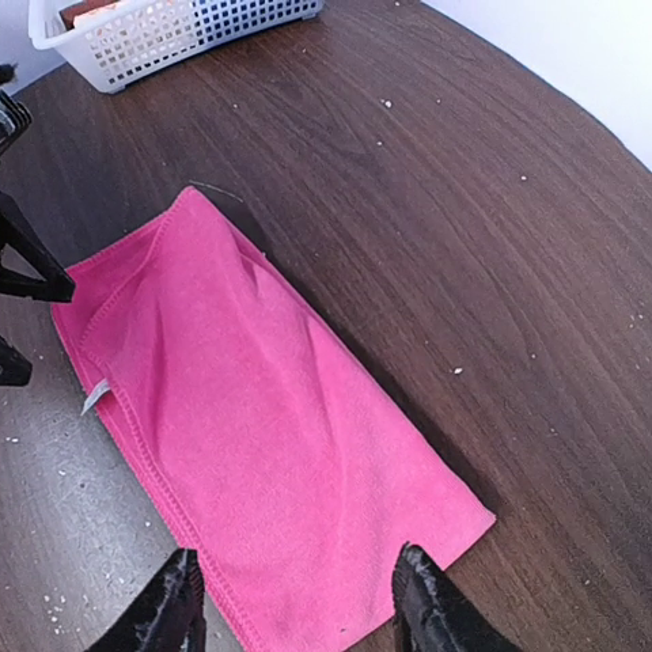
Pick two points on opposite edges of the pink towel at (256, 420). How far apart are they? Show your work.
Physical size ≈ 14.5 cm
Edge pixels: (158, 506), (342, 345)
Size in the image = sqrt((342 - 158)^2 + (506 - 345)^2) = 244 px
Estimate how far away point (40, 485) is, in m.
0.27
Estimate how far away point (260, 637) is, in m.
0.20
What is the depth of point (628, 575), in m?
0.20
